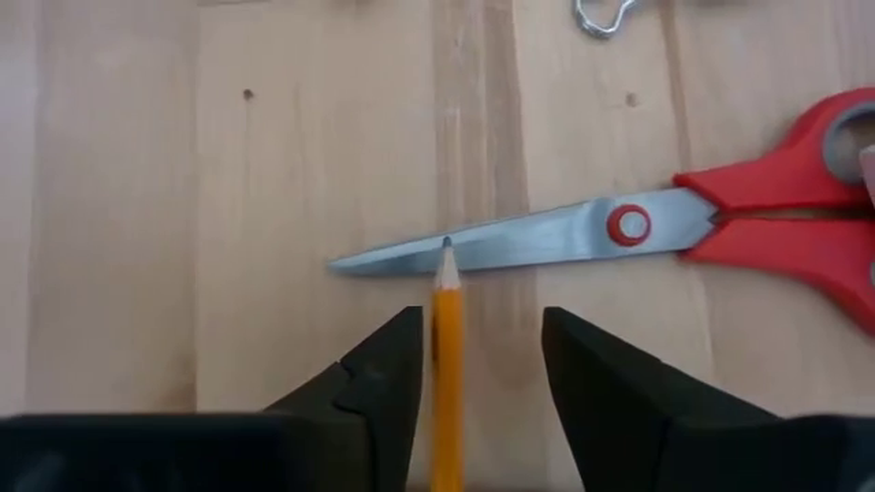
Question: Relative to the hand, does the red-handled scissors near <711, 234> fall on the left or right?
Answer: The red-handled scissors near <711, 234>? right.

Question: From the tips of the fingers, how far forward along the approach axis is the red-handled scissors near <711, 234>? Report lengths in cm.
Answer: The red-handled scissors near <711, 234>: 1.2 cm.

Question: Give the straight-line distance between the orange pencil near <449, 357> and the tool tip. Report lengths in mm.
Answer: Close to 12 mm.

